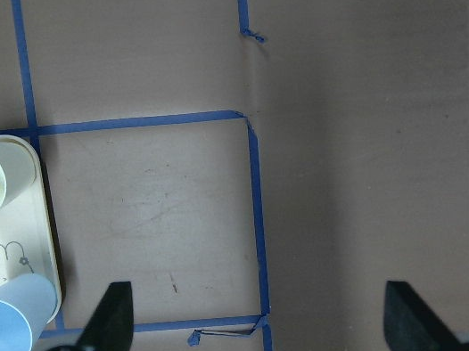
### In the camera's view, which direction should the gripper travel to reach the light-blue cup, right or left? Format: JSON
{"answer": "left"}

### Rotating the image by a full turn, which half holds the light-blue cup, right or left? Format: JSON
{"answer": "left"}

